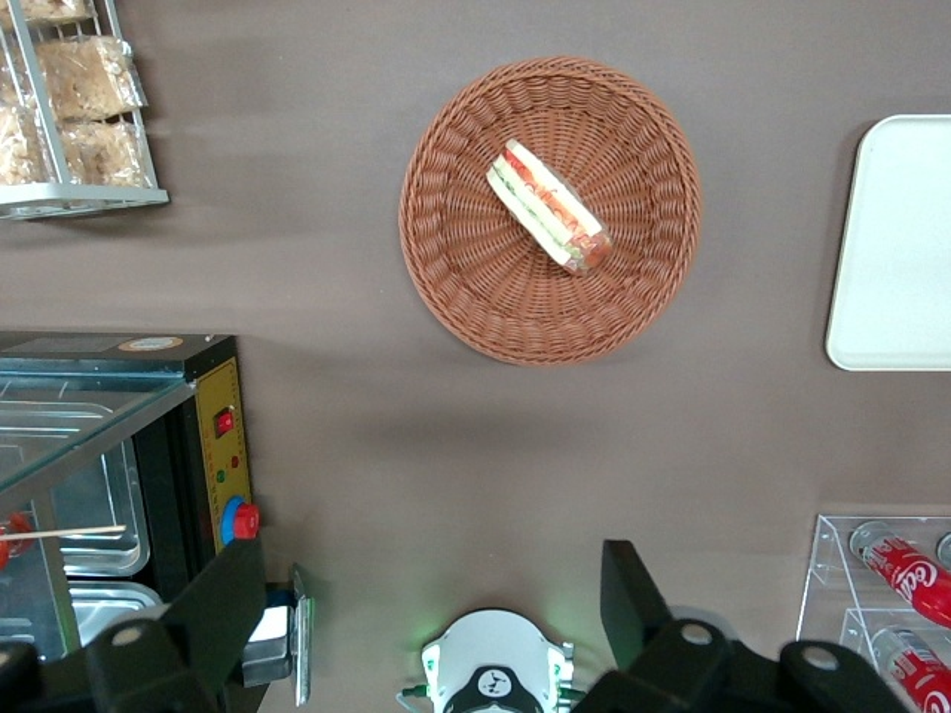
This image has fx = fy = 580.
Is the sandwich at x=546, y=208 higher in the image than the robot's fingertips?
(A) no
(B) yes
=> (B)
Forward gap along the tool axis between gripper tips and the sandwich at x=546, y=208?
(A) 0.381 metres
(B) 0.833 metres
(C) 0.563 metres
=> (A)
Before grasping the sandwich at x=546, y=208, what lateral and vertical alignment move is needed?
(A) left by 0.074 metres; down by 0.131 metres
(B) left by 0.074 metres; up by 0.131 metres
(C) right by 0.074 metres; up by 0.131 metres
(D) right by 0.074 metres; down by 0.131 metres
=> (C)
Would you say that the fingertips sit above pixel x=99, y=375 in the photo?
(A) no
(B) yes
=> (A)
